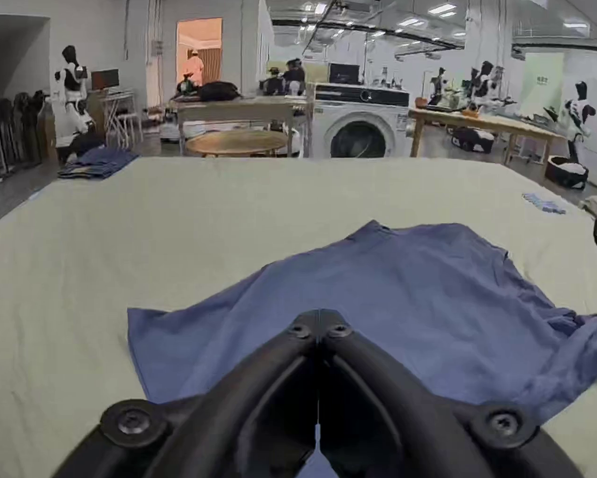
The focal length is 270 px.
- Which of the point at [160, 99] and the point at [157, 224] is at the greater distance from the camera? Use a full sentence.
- Looking at the point at [160, 99] and the point at [157, 224], the one further back is the point at [160, 99].
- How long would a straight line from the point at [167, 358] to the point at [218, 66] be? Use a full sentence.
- The distance separating the point at [167, 358] and the point at [218, 66] is roughly 6.750 meters.
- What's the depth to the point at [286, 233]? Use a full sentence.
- The camera sees the point at [286, 233] at a depth of 0.525 meters.
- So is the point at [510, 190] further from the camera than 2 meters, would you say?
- No.
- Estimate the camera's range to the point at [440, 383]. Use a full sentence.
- The z-distance from the camera to the point at [440, 383] is 0.257 meters.
